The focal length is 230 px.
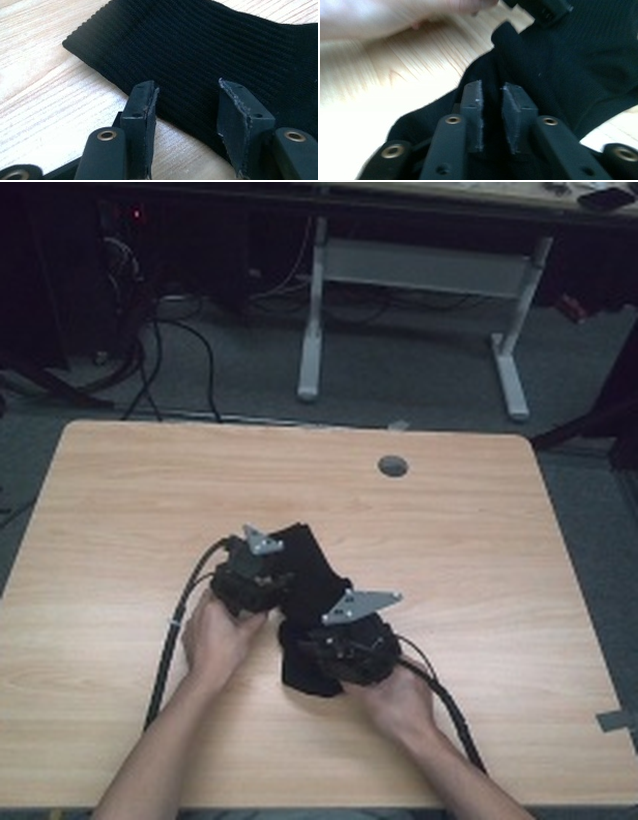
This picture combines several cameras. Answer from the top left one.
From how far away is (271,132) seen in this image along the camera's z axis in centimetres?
6.9

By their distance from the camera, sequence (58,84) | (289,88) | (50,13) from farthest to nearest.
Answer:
(50,13) > (58,84) > (289,88)

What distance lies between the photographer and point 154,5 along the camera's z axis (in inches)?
5.03

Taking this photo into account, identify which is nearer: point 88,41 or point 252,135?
point 252,135

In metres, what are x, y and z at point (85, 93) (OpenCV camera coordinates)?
(-0.038, 0.002, 0.119)

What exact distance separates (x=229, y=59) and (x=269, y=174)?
0.058 metres

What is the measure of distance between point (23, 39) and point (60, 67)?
33 mm

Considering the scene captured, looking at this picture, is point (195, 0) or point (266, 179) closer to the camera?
point (266, 179)

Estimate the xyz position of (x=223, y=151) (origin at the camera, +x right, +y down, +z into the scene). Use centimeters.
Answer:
(2.9, 2.8, 10.1)

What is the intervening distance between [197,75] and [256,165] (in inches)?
1.80

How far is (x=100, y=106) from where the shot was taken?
0.378 ft

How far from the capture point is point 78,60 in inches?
4.84

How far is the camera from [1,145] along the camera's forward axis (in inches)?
4.19

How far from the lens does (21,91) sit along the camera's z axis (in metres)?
0.119

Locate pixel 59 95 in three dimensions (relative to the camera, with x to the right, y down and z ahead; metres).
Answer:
(-0.052, 0.003, 0.118)

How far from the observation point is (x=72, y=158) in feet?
0.339

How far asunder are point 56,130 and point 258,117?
91 millimetres

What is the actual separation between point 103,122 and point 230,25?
0.083 meters

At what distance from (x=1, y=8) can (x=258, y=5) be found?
0.169 metres

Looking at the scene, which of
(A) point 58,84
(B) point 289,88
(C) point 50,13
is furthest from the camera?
(C) point 50,13

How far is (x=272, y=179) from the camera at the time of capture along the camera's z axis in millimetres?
67

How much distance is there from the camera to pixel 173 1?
0.130 meters

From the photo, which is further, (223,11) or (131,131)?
(223,11)
